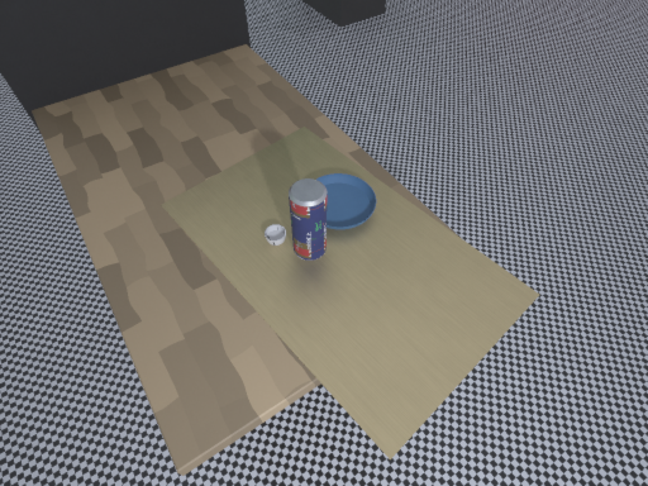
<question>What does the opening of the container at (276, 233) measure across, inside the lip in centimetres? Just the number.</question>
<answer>3</answer>
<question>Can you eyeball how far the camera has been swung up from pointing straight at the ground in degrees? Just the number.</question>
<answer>37</answer>
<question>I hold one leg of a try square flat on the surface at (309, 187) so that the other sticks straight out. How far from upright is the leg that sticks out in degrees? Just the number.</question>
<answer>0</answer>
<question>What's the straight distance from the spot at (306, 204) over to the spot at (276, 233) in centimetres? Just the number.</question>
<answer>15</answer>
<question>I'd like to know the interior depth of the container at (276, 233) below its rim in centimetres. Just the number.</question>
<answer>1</answer>
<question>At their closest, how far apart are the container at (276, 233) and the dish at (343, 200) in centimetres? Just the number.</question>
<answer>5</answer>
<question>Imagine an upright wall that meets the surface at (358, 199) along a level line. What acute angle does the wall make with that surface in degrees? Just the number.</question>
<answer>89</answer>
